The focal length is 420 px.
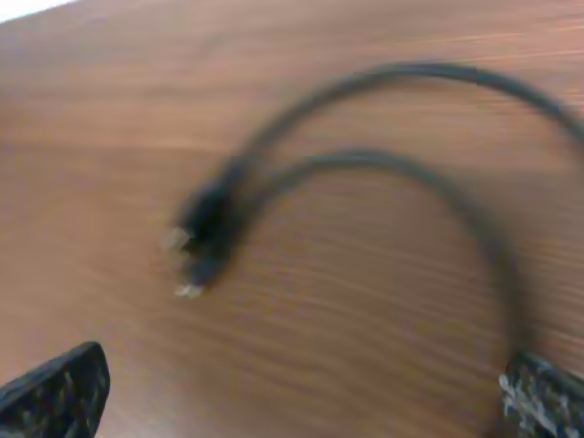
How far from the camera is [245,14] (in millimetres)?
270

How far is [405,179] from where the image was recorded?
0.564 feet

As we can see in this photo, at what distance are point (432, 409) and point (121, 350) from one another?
6.67 inches

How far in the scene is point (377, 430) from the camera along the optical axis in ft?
0.480

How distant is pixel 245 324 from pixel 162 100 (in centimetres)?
17.7

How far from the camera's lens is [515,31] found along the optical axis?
0.544 feet

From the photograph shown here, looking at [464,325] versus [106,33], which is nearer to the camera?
[464,325]

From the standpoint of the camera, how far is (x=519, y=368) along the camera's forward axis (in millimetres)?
88

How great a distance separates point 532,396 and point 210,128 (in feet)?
0.708

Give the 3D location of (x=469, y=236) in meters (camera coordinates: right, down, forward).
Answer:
(0.066, 0.006, 0.150)

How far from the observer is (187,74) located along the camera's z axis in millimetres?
283

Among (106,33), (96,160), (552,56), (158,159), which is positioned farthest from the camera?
(106,33)

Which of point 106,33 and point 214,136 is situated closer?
point 214,136

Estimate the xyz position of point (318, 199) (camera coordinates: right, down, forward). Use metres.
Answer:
(0.012, -0.009, 0.193)

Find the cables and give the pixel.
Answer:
[350, 155]

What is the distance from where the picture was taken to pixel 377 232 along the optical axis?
0.562 ft

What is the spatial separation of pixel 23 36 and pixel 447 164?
20.81 inches

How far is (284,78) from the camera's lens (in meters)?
0.231
